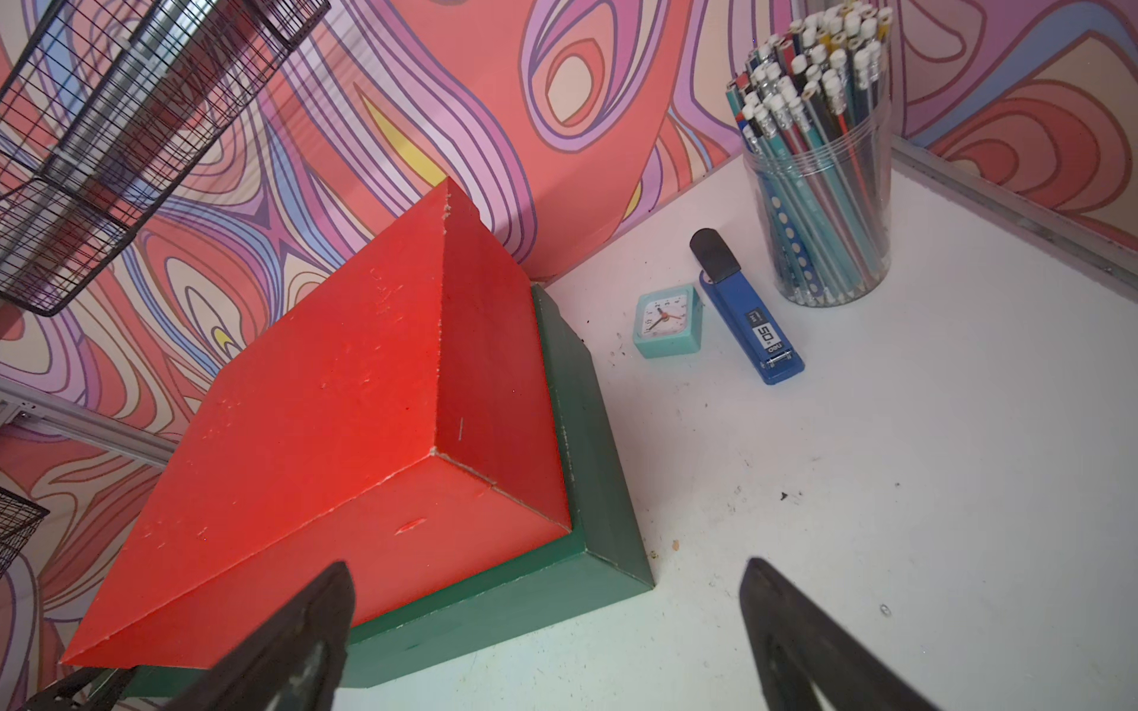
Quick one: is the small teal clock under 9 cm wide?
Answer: yes
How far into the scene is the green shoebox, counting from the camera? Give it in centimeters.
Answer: 25.3 cm
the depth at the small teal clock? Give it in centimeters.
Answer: 41.8 cm
